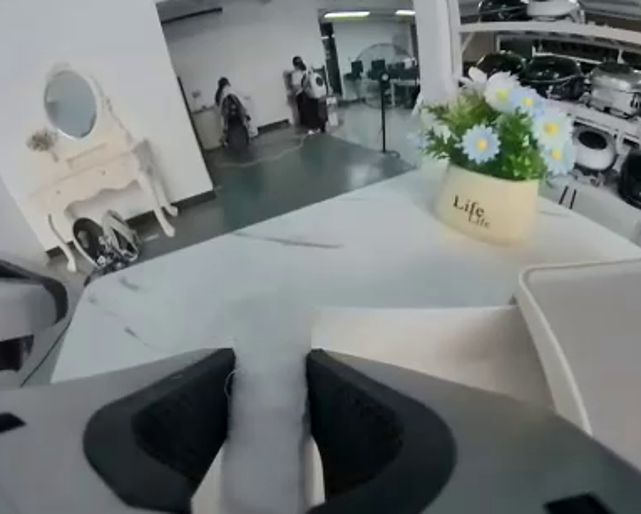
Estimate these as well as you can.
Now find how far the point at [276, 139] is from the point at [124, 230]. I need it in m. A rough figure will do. The actual distance between the point at [124, 230] and the point at [276, 139] is close to 2.77 metres.
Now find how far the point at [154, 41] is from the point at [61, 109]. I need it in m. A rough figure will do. The actual distance between the point at [61, 109] and the point at [154, 41] is close to 0.93 metres.
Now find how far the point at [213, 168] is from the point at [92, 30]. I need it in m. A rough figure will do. The actual distance between the point at [92, 30] and the point at [213, 168] is close to 2.13 metres.
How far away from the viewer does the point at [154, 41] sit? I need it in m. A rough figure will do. Looking through the camera, the point at [154, 41] is about 1.27 metres away.
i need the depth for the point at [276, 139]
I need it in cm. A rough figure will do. The range from the camera to the point at [276, 139] is 362 centimetres.
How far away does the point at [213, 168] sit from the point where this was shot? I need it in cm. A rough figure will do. The point at [213, 168] appears at a camera distance of 302 centimetres.
